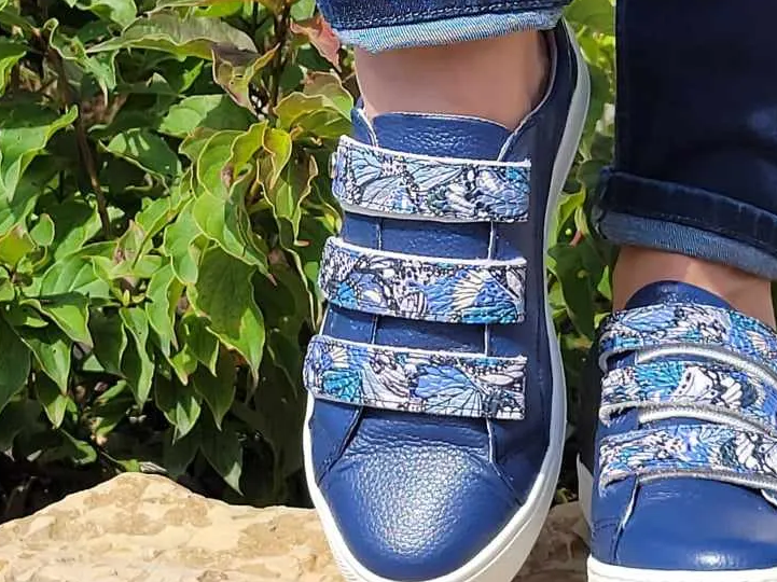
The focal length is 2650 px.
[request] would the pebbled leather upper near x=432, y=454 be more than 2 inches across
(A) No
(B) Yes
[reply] B
